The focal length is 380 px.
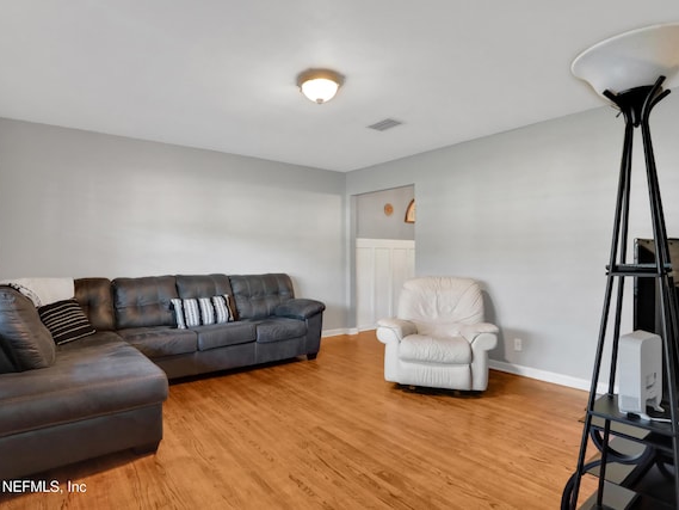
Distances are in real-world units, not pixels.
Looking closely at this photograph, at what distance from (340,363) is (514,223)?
90.2 inches

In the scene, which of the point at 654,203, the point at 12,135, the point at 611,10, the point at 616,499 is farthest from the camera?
the point at 12,135

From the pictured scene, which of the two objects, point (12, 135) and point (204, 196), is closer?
point (12, 135)

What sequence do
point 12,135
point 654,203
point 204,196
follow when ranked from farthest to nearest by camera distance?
point 204,196, point 12,135, point 654,203

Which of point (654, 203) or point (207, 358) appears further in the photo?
point (207, 358)

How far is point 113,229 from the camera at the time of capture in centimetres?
393

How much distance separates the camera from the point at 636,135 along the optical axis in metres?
3.23

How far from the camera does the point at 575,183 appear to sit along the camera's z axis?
3.36 m

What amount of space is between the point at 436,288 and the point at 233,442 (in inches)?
92.5

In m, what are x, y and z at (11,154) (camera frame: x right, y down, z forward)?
(-2.96, -0.90, 3.44)

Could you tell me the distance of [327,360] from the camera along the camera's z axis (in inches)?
169

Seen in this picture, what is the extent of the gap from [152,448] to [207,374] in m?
1.56

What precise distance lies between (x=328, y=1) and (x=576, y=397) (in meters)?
3.34

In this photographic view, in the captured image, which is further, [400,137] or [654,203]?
[400,137]

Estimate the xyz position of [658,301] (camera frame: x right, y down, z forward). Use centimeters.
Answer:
(102, 15, 123)

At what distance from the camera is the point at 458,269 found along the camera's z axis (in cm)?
426

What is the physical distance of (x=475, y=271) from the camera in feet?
13.4

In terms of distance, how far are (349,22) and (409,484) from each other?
2393 mm

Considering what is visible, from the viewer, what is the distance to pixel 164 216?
166 inches

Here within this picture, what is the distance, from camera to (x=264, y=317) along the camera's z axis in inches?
174

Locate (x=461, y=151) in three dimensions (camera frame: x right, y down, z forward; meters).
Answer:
(1.33, -1.14, 4.22)

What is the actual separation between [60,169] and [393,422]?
3.77 m

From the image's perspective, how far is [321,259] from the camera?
5.48 metres
